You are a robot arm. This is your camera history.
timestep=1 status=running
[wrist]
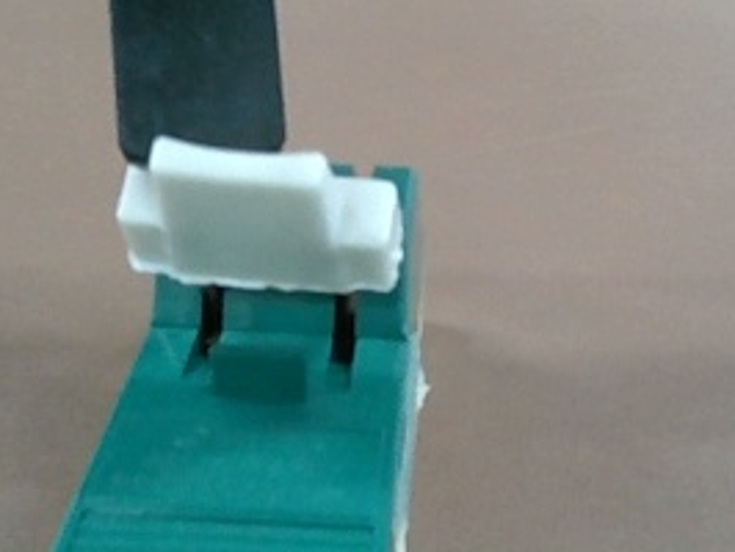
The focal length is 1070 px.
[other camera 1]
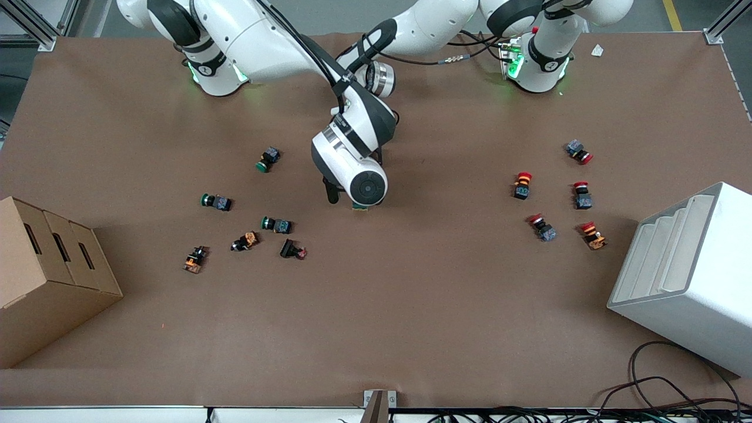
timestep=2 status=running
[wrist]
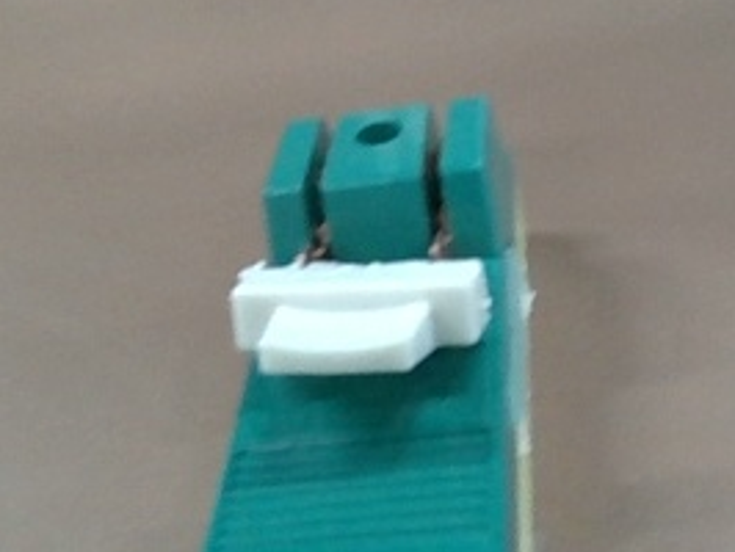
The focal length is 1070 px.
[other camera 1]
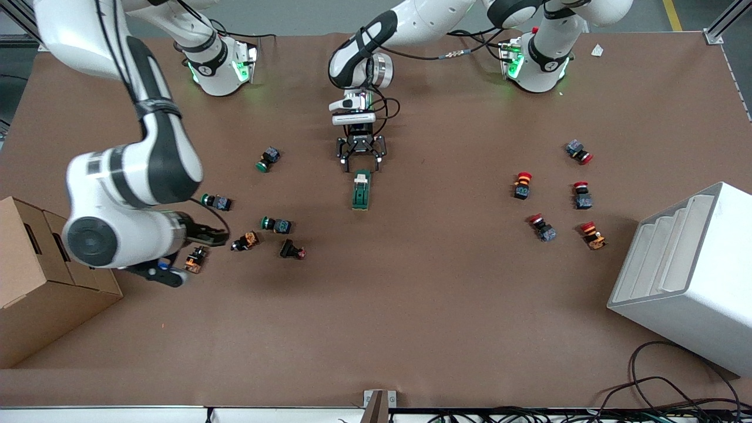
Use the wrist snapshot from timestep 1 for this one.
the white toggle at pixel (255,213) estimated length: 3.9 centimetres
